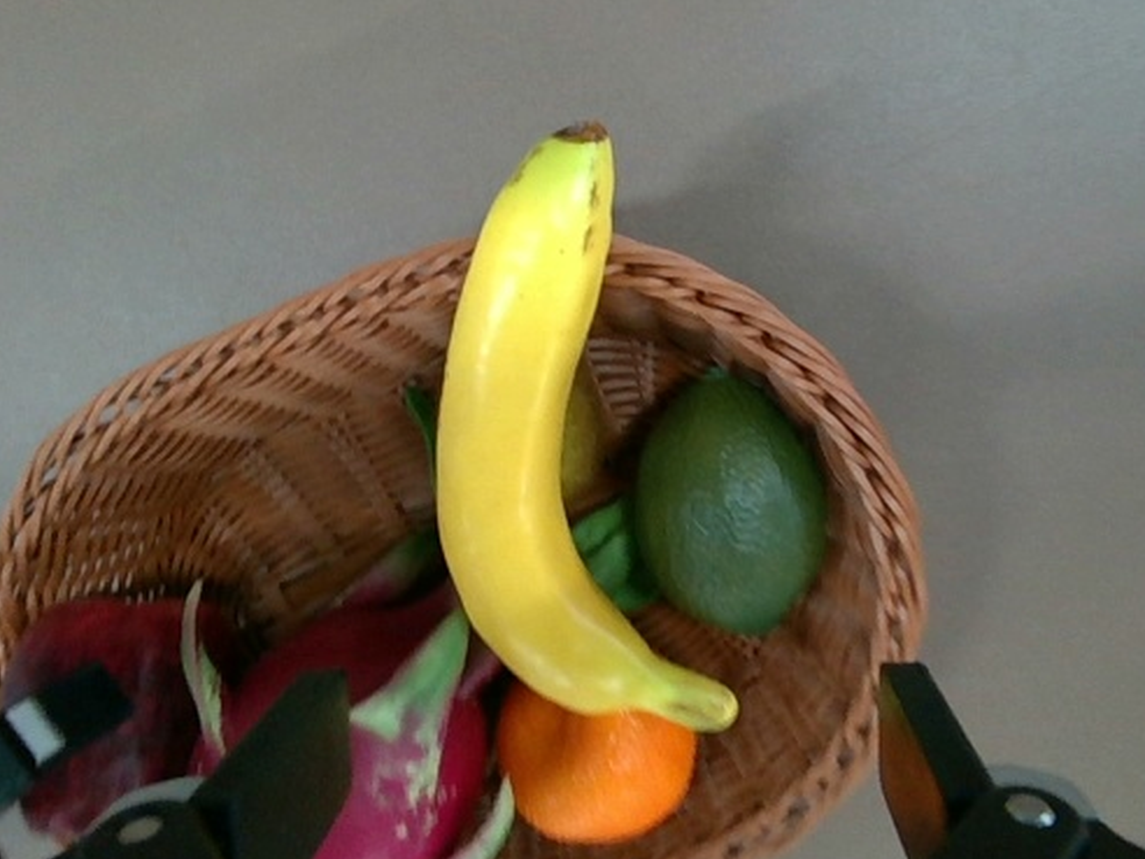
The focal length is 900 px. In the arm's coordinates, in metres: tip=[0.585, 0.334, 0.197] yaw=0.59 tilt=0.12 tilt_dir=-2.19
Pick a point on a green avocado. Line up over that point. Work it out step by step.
Green avocado: at (729, 501)
Spot straight below the gripper: (681, 478)
Gap right in the picture: about 0.015 m
Gap up in the picture: about -0.006 m
Picture right, in the arm's axes = (cos(yaw), sin(yaw)) = (cos(0.59), sin(0.59)) = (0.831, 0.556)
Picture up, in the arm's axes = (-sin(yaw), cos(yaw)) = (-0.556, 0.831)
Move = gap right * picture right + gap up * picture up = 0.015 * (0.831, 0.556) + (-0.006) * (-0.556, 0.831) = (0.016, 0.003) m
Goal = tip + move = (0.585, 0.334) + (0.016, 0.003) = (0.601, 0.337) m
Length of the move = sqrt(0.016^2 + 0.003^2) = 0.016 m
Lined up to begin with (within 0.02 m)? 0.016 < 0.02, so yes
